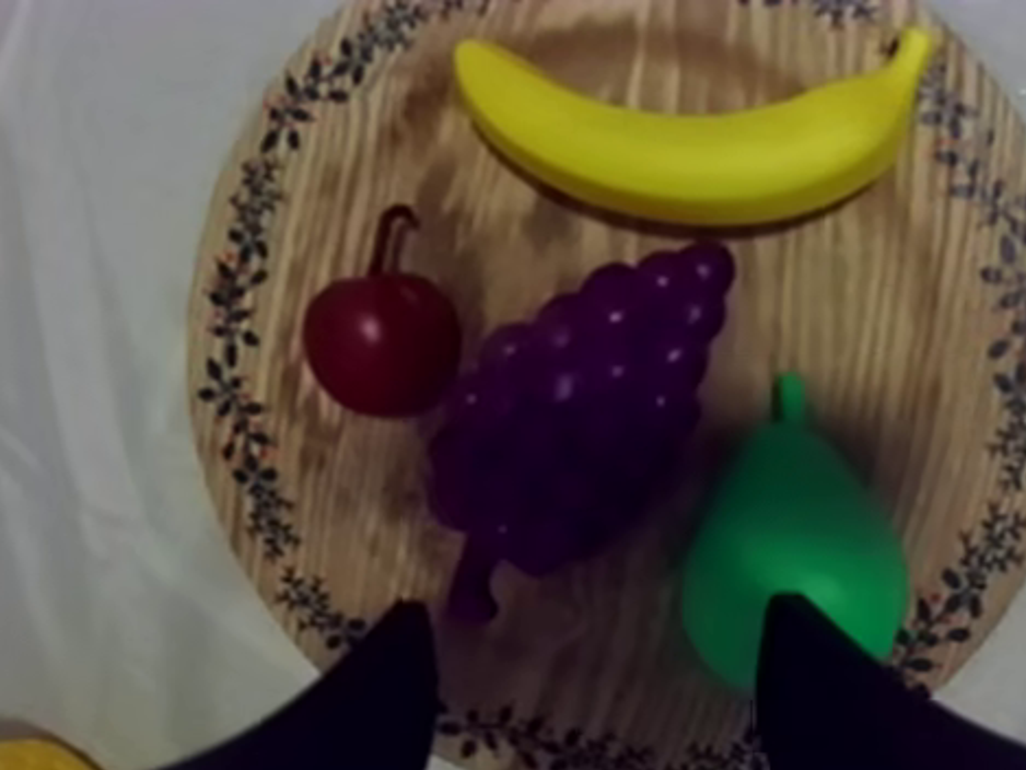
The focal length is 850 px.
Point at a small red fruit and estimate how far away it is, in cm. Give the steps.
Pixel: (381, 342)
Edge pixels: (306, 353), (444, 294)
Size in pixels = √((444 − 306)² + (353 − 294)²) = 150 px
Actual size ≈ 5.0 cm
Distance from the camera = focal length × actual size / size in pixels = 850 × 5.0 / 150 = 28.3 cm
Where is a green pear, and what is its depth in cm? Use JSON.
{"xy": [795, 547], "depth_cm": 23.1}
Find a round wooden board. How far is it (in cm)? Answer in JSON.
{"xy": [946, 285], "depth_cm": 25.8}
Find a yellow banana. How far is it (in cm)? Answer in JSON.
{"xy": [685, 145], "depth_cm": 25.1}
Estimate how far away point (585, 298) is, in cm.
25.7
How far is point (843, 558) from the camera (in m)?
0.228
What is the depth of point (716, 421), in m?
0.284
